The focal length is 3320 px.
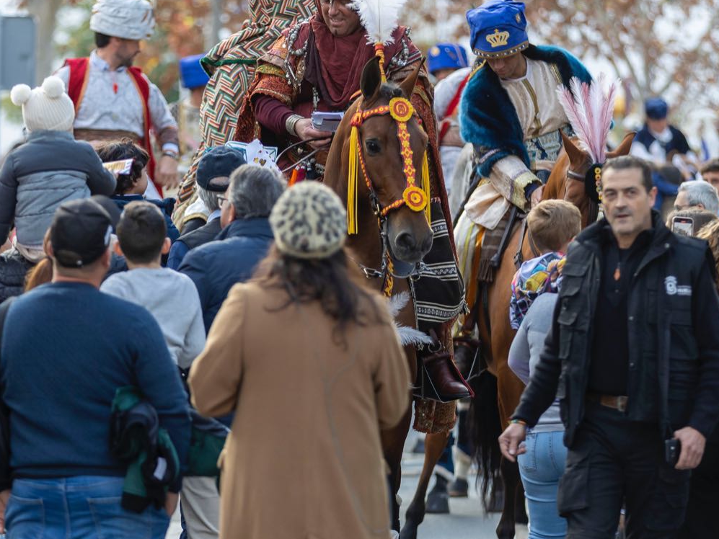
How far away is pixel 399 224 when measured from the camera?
566 inches

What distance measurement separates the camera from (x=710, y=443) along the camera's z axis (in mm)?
13871

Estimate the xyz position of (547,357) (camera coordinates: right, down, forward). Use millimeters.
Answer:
(730, 344, 12948)

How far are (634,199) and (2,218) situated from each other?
3.03m

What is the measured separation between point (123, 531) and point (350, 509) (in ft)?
2.78

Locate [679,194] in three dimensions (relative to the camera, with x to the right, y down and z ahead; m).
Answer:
(1.88, -0.44, 19.58)

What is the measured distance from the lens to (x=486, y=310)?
1889 centimetres

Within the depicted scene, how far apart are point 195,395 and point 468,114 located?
352 inches

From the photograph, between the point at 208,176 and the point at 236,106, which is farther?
the point at 236,106

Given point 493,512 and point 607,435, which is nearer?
point 607,435

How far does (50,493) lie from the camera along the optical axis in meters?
11.0

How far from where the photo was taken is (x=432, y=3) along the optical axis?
219 feet

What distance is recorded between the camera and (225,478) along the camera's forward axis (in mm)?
11006

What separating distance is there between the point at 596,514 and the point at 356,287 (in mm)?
2109

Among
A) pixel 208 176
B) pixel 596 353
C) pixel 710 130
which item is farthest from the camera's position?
pixel 710 130

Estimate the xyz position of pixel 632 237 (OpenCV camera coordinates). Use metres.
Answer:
(1.05, -0.12, 12.80)

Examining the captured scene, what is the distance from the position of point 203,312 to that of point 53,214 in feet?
3.87

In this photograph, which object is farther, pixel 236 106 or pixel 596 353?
pixel 236 106

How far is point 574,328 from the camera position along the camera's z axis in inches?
498

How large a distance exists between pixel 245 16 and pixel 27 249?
37.5m

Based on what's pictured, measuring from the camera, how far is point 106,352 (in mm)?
10879

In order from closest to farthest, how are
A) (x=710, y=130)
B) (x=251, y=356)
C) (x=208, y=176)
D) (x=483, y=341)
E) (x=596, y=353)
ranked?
(x=251, y=356)
(x=596, y=353)
(x=208, y=176)
(x=483, y=341)
(x=710, y=130)

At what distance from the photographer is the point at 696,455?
40.6ft
